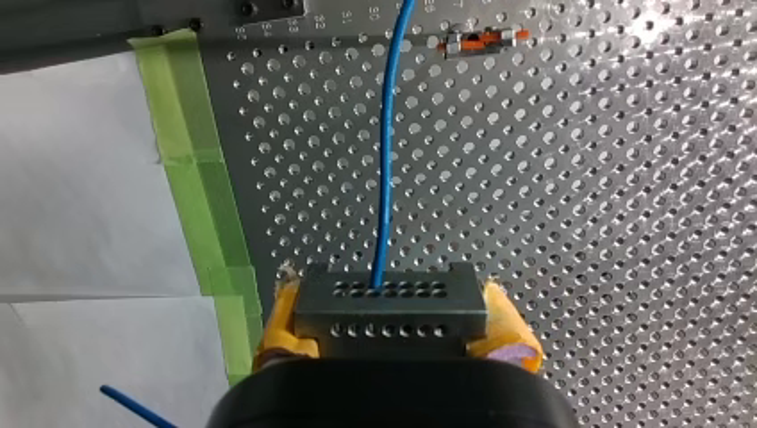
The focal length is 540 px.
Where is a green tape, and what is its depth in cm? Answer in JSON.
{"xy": [168, 59], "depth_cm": 41.0}
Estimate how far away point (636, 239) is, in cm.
43.2
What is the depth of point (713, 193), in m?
0.420
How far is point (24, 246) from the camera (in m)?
0.480
